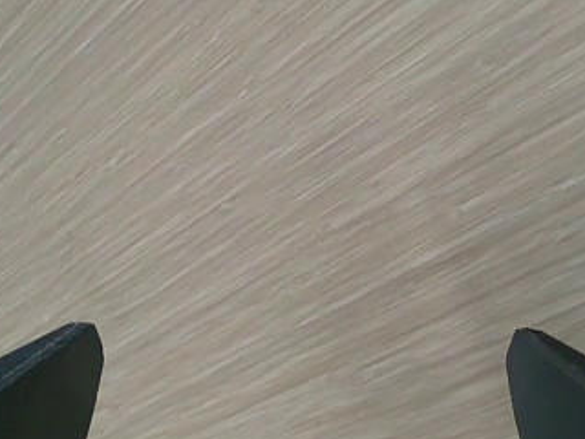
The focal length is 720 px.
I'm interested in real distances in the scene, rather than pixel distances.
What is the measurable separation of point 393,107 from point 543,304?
106 millimetres

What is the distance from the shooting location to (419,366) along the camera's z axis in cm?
28.0

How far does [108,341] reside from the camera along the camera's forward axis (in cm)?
39.9

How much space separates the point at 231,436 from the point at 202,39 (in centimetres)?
20.8

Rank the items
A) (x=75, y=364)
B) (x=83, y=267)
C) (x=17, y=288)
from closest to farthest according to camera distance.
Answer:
(x=75, y=364)
(x=83, y=267)
(x=17, y=288)

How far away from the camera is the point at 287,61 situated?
351 mm

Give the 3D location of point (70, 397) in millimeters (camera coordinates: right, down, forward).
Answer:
(-41, 33, 132)

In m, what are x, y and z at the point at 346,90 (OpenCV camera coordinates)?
(0.024, -0.058, 0.325)

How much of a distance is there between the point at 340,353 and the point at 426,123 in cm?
10.3

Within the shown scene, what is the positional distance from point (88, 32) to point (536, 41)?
0.293m

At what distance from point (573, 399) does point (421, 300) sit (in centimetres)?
17.3

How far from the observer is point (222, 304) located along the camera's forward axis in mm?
351

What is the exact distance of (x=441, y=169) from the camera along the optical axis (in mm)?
289

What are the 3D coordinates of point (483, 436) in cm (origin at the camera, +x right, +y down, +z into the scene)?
(7.1, 8.0, 25.9)

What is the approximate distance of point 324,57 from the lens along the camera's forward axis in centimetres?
33.6

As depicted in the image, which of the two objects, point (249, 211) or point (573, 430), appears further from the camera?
point (249, 211)

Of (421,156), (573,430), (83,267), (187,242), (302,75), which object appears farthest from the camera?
(83,267)

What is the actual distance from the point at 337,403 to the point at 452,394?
53 millimetres

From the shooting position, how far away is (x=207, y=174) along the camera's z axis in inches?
14.66

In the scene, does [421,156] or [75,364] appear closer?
[75,364]

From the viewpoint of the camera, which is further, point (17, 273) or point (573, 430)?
point (17, 273)

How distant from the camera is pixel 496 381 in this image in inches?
10.21

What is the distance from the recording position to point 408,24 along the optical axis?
0.311 m
